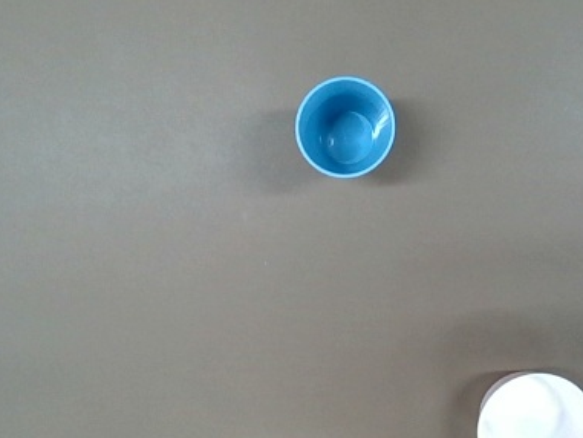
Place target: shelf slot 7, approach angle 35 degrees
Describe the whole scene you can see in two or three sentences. I'm looking down at a plain, greyish-brown surface that is mostly empty. An empty blue cup stands upright toward the top, and a round white object is partly cut off at the bottom right corner. Soft shadows fall around both of them.
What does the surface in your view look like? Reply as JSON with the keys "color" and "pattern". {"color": "greyish brown", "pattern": "plain"}
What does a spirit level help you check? Whether a surface is level
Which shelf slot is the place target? The place target is shelf slot 7.
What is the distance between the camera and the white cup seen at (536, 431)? 59.5 cm
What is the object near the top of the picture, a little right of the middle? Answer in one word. Cup
